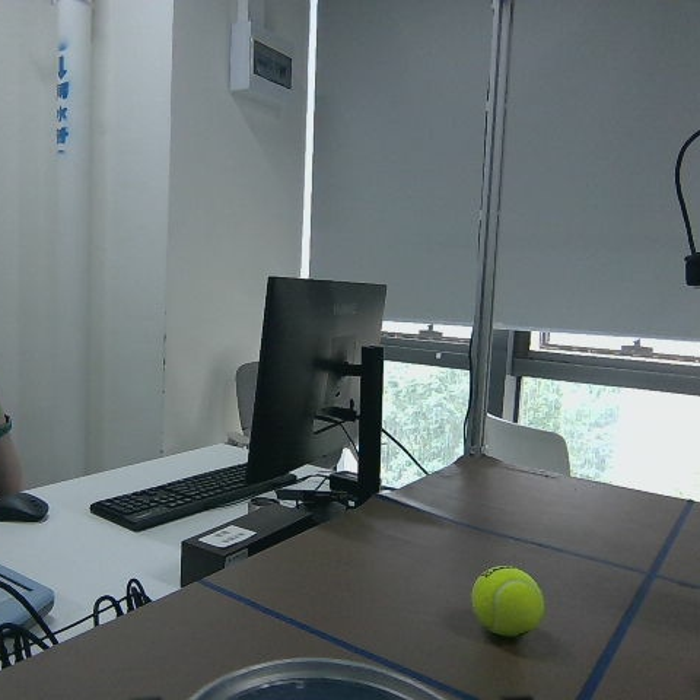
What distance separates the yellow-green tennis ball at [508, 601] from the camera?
65.3 centimetres.

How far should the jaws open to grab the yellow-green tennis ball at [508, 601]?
6.8 centimetres.

